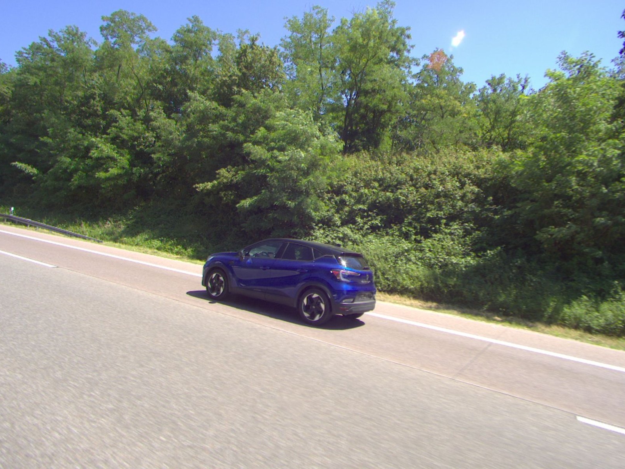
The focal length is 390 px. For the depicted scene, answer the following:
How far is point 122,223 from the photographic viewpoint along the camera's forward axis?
28352 millimetres

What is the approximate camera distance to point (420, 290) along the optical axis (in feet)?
47.8

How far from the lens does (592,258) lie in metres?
14.1

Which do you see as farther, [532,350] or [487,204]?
[487,204]

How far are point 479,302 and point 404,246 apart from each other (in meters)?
4.04

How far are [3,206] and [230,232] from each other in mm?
31688

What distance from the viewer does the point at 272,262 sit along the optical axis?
795 centimetres

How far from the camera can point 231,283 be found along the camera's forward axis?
8507 millimetres

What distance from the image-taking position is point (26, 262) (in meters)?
11.1

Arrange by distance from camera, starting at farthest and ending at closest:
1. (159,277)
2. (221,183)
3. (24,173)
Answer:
1. (24,173)
2. (221,183)
3. (159,277)

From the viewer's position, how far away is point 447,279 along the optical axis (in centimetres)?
1451

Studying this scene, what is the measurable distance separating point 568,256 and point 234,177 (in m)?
17.0

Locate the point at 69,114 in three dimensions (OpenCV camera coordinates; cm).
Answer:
(-2568, -1214, 4201)

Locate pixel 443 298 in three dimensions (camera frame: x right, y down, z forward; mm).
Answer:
(4833, 2264, 14020)

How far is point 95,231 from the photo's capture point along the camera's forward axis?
27409 mm

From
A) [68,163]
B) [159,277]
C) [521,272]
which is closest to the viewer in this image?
[159,277]

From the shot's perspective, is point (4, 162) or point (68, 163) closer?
point (68, 163)

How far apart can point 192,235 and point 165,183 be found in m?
8.44

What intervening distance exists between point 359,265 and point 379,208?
14.4 m

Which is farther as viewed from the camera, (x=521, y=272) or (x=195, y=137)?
(x=195, y=137)

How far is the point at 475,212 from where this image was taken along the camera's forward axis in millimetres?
18184

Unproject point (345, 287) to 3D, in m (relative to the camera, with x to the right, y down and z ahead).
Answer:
(0.60, 0.93, 6.99)

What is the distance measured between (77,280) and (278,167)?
12296 millimetres
